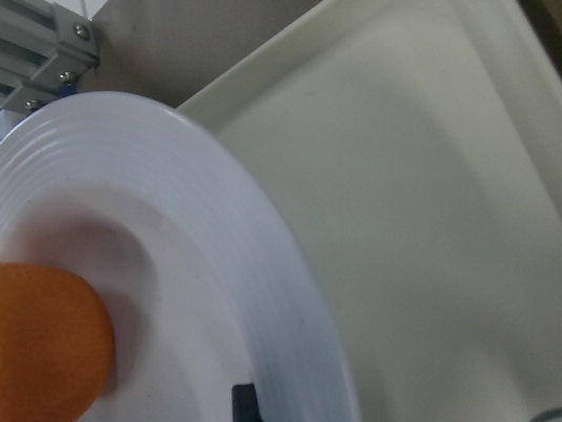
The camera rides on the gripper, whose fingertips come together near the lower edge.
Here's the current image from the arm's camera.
> Tell me the horizontal and vertical moves to align the end effector with the orange. In cm, please. Tell me briefly.
Shift it 8.6 cm to the left and 1.9 cm up.
